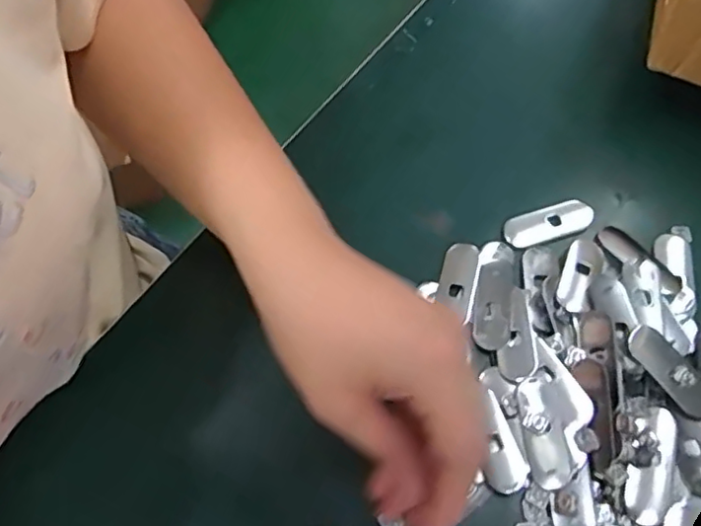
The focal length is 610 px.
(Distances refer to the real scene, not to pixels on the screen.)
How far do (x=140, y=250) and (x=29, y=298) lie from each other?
0.193m

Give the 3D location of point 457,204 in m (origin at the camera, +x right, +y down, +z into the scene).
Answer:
(0.062, -0.033, 0.349)

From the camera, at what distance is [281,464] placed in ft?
0.967

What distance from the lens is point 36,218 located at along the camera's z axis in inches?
8.33

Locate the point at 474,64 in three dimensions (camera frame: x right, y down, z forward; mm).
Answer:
(82, -130, 398)

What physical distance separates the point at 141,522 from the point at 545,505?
188 millimetres

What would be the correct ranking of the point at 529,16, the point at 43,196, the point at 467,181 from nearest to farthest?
the point at 43,196 → the point at 467,181 → the point at 529,16

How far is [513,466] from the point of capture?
27.9 cm

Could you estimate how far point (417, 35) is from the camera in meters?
0.402

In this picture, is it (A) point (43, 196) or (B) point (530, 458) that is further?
(B) point (530, 458)

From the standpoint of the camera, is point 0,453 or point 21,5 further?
point 0,453

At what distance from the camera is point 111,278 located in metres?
0.301

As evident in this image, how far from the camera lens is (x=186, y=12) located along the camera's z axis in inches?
12.82

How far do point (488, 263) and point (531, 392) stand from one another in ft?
0.236

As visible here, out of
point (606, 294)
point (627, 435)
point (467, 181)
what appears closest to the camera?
point (627, 435)

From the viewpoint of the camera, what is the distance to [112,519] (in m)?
0.289

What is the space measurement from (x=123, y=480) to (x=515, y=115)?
307mm

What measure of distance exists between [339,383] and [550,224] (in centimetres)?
17.0

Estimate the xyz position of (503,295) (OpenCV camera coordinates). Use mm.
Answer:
(79, 17, 315)

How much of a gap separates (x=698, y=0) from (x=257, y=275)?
0.259 m

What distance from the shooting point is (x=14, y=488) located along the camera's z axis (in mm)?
287

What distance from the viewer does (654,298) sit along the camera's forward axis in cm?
30.7

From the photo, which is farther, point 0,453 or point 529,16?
point 529,16
